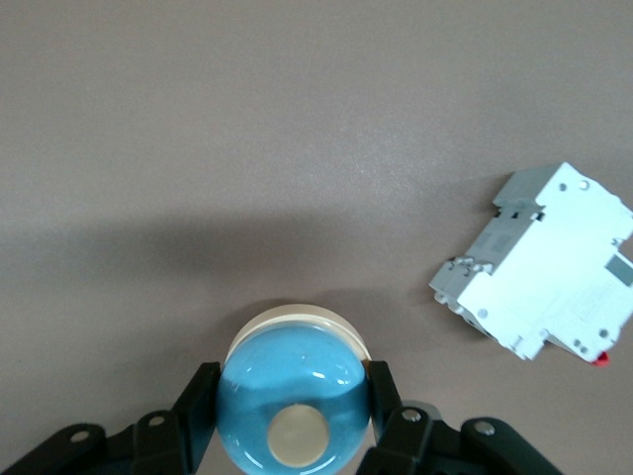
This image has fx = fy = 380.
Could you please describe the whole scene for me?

Two objects are on a plain grey-beige surface with soft shadows across it. A glossy blue rounded object with a cream base and centre is at the bottom between two black gripper fingers, and a whitish circuit breaker with a small red part lies at the right.

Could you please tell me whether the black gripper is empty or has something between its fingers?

The gripper has something between its fingers.

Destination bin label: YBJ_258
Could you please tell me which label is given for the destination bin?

The destination bin label is YBJ_258.

What depth does the camera see the blue bell at (295, 398) at? Answer in a sentence.

It's roughly 12.6 cm from the lens.

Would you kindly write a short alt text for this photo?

A shiny blue dome-shaped object with a cream centre sits between black gripper fingers, with a white circuit breaker nearby on a plain surface.

As seen in the photo, which lies farther from the camera: the spot at (361, 334) or the white circuit breaker at (539, 264)? Answer in a sentence.

The spot at (361, 334) is more distant.

